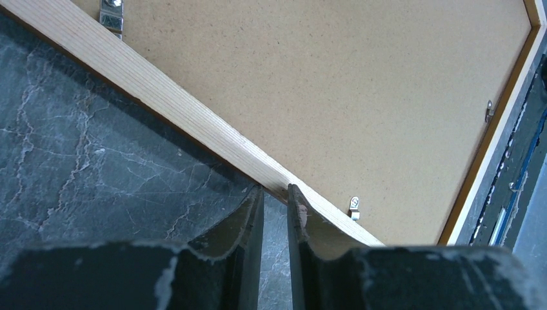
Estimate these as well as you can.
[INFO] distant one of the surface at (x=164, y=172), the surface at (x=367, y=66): surface at (x=367, y=66)
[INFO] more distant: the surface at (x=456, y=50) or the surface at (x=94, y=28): surface at (x=456, y=50)
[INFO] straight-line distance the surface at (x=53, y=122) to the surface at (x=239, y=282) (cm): 10.8
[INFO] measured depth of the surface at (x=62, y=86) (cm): 11.1
